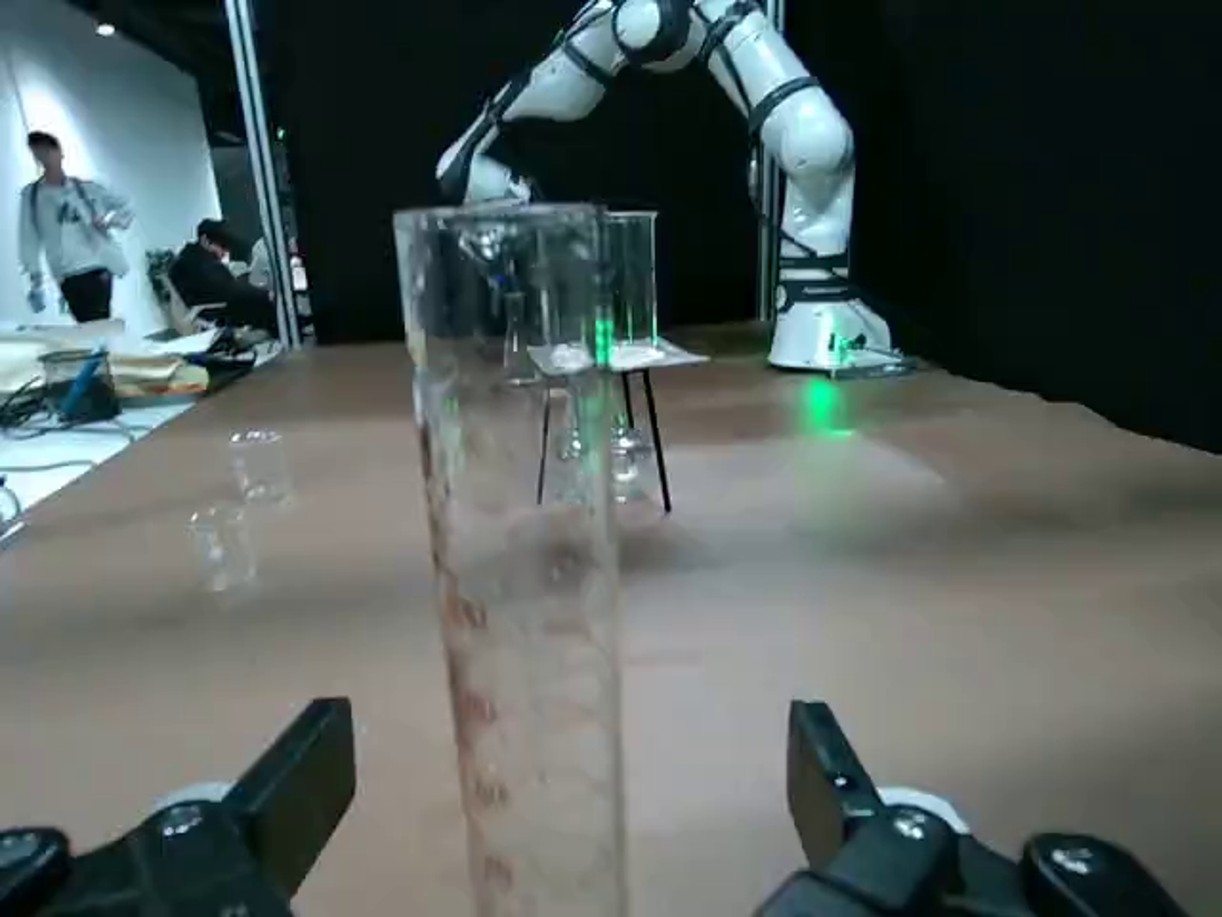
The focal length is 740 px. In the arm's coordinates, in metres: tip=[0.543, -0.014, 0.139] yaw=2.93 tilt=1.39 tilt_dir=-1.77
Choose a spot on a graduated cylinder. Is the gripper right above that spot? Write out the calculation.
Graduated cylinder: at (520, 556)
Where the gripper would land: below the picture
Offset right in the picture ≈ -0.004 m
Offset up in the picture ≈ -0.025 m (measured parallel to the ground, though from here the point appears above the landing spot)
Picture right, in the arm's axes = (cos(yaw), sin(yaw)) = (cos(2.93), sin(2.93)) = (-0.978, 0.210)
Picture up, in the arm's axes = (-sin(yaw), cos(yaw)) = (-0.210, -0.978)
Move = offset right × picture right + offset up × picture up = -0.004 × (-0.978, 0.210) + (-0.025) × (-0.210, -0.978) = (0.009, 0.024) m
New position = tip + move = (0.543, -0.014) + (0.009, 0.024) = (0.552, 0.010) m
Distance to move = √(0.009² + 0.024²) = 0.026 m
Lined up (within 0.02 m)? 0.026 ≥ 0.02, so no
